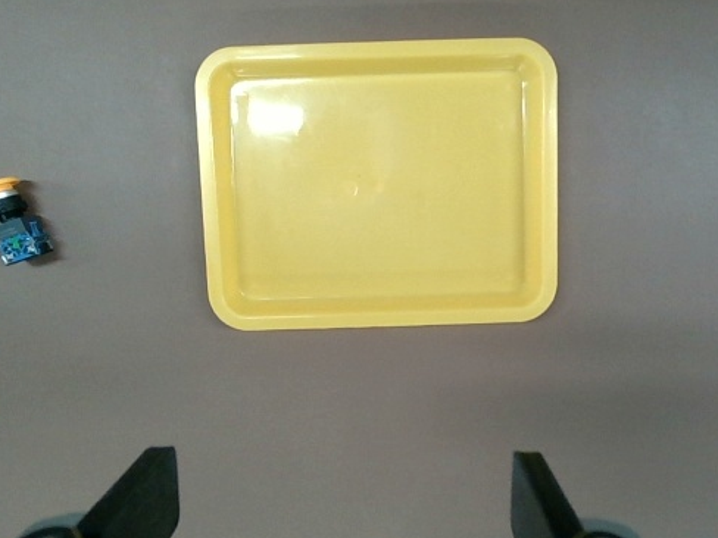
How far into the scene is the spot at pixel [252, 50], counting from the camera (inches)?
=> 20.6
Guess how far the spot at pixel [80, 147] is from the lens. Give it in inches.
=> 22.4
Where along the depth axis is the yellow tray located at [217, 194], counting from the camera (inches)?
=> 21.4
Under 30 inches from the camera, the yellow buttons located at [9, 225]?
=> Yes
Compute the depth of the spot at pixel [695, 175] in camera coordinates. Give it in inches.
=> 21.2
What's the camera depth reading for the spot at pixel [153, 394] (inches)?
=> 23.5
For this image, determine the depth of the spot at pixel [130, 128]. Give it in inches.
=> 22.2
